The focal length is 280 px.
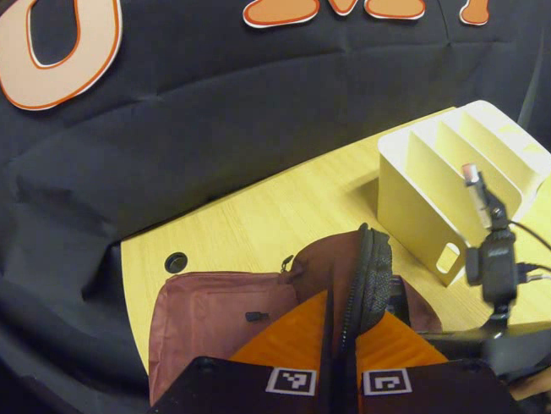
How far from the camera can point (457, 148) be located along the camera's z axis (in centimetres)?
41.4

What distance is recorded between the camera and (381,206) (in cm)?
48.6

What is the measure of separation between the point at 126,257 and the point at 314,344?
0.639 metres

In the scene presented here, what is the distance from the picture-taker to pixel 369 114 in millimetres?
601

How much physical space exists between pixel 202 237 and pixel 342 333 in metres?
0.532

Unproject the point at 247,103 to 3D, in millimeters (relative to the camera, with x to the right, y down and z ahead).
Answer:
(-57, -205, 449)

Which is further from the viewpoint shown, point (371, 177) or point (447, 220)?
point (371, 177)

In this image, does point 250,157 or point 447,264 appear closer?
point 447,264

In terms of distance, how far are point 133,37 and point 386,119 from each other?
0.632m

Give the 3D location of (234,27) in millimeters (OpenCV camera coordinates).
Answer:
(-78, -293, 315)

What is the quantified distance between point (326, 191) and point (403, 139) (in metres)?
0.236

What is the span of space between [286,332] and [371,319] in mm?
37

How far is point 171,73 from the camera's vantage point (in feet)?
1.139

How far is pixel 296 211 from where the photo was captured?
0.592 meters

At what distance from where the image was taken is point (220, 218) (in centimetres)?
62.3

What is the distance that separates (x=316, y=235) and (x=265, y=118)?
0.282 meters

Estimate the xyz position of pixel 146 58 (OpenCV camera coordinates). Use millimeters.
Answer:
(-204, -233, 308)

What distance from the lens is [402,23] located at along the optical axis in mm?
378

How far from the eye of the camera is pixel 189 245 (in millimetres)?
588

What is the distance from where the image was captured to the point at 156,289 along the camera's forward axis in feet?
1.722

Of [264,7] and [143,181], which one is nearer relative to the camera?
[264,7]
